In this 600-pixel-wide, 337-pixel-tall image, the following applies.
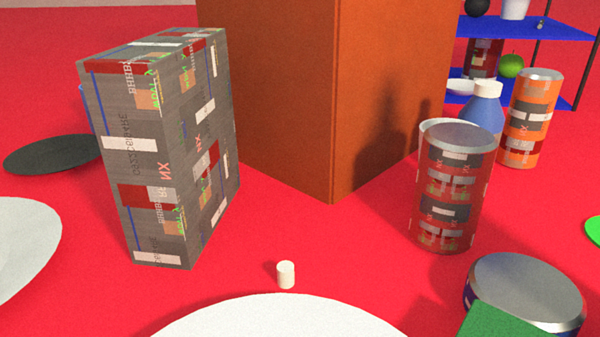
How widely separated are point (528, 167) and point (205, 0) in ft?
1.617

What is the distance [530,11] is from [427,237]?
2.210 meters

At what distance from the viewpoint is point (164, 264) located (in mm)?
379

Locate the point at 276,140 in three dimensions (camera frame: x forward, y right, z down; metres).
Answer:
(0.499, -0.030, -0.037)

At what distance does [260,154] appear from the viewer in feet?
1.754

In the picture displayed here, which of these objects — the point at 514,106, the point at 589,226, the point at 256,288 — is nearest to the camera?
the point at 256,288

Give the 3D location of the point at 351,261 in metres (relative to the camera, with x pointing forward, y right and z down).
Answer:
(0.387, 0.051, 0.093)

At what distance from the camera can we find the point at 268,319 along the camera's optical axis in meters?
0.306

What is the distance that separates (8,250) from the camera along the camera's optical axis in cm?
40.1

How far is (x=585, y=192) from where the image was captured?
495mm

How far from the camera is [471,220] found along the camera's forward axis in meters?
0.371

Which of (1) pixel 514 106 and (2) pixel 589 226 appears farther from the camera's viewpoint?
(1) pixel 514 106

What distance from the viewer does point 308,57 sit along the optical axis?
0.412 metres

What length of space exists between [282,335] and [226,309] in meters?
0.049

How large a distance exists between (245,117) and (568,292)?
15.74 inches

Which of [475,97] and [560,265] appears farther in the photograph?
[475,97]

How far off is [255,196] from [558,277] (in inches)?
12.87

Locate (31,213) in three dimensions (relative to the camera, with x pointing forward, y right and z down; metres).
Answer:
(0.442, -0.306, 0.052)

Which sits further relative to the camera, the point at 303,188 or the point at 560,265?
the point at 303,188

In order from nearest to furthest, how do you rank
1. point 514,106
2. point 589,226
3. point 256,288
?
point 256,288 → point 589,226 → point 514,106

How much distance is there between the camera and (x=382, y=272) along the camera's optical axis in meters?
0.373

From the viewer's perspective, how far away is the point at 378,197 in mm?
489

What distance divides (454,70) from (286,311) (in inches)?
34.85
